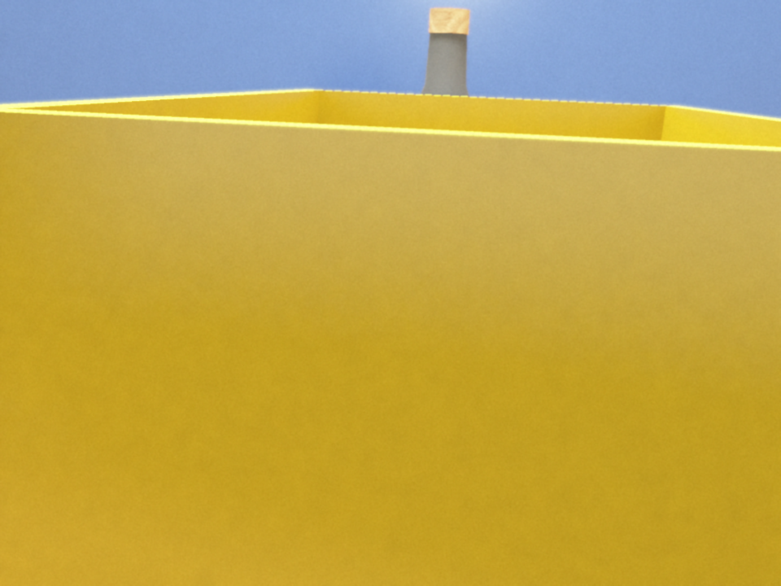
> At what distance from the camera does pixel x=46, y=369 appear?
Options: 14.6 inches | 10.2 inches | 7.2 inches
7.2 inches
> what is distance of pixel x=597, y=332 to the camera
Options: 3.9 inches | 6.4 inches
6.4 inches
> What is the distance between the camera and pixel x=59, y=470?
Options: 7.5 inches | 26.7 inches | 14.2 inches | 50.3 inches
7.5 inches
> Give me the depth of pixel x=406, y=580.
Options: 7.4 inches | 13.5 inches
7.4 inches
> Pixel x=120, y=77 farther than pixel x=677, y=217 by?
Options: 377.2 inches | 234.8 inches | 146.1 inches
146.1 inches
